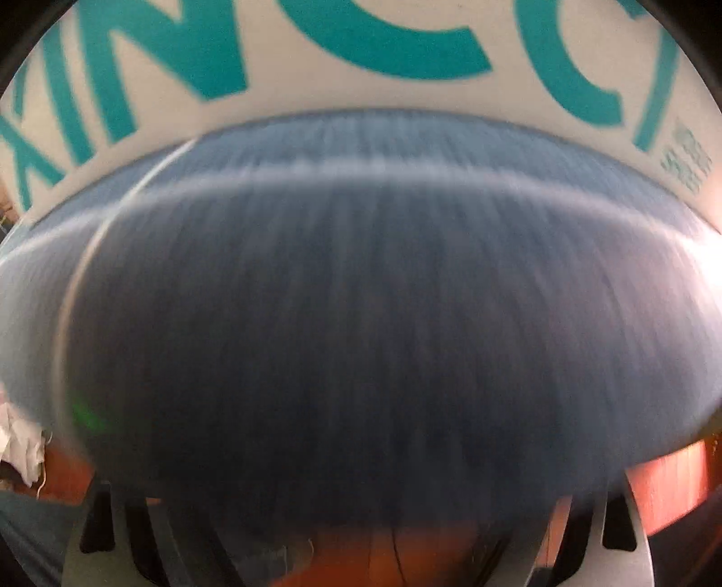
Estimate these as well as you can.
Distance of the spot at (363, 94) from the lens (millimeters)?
Roughly 460 millimeters.

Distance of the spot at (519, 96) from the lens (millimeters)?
Roughly 424 millimeters.

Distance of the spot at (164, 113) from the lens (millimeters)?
Roughly 431 millimeters.

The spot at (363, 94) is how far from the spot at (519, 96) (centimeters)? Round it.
Roughly 37 centimeters.

